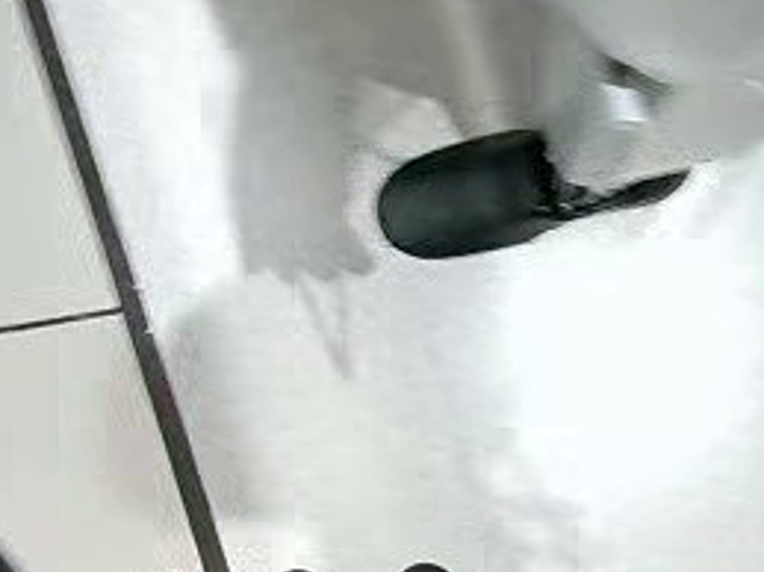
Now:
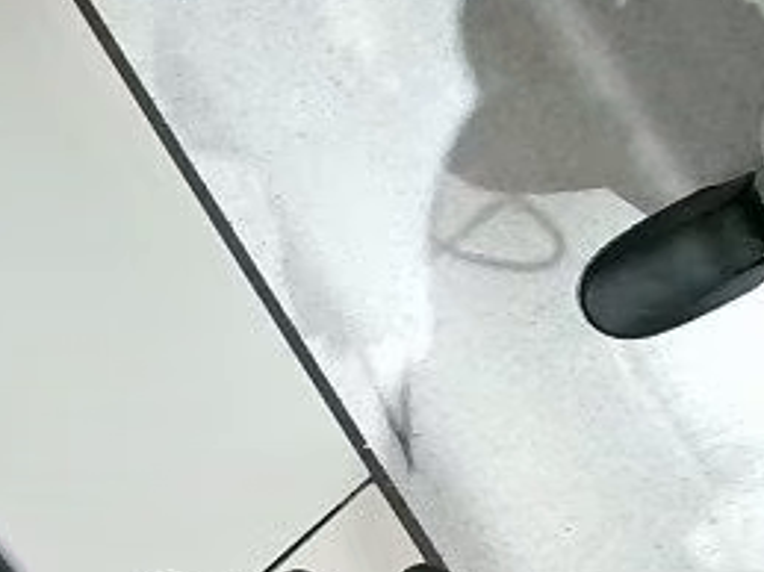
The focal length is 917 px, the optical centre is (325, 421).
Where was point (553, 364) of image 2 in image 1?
[336, 262]
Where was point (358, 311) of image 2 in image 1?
[161, 150]
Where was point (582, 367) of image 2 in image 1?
[362, 273]
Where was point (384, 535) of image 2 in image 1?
[110, 371]
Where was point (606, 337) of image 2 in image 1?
[390, 251]
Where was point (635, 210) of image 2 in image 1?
[450, 135]
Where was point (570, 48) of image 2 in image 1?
out of view
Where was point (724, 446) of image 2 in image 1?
[463, 384]
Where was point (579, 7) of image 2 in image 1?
out of view
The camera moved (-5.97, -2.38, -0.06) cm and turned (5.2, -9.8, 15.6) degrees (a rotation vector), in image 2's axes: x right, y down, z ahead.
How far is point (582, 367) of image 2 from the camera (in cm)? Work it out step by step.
Same point in image 1: (362, 273)
Lens distortion: small
Without the rotation = (362, 273) rotated by (-5.2, 9.8, -15.6) degrees = (488, 329)
Parallax in x = 488 - 582 = -94 px
Pixels from centre = 488 - 325 = 163 px
Depth = (focal length · move right - pixels from centre · move ahead) / parallax = (917 · (-5.97) - 163 · (-0.06)) / (-94) = (-5474.49 - (-9.78)) / (-94) = -5464.71 / (-94) = 58.1 cm
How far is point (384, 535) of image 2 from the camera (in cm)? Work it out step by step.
Same point in image 1: (110, 371)
Lens distortion: small
Without the rotation = (110, 371) rotated by (-5.2, 9.8, -15.6) degrees = (274, 491)
Parallax in x = 274 - 384 = -110 px
Pixels from centre = 274 - 325 = -51 px
Depth = (focal length · move right - pixels from centre · move ahead) / parallax = (917 · (-5.97) - (-51) · (-0.06)) / (-110) = (-5474.49 - 3.06) / (-110) = -5477.55 / (-110) = 49.8 cm
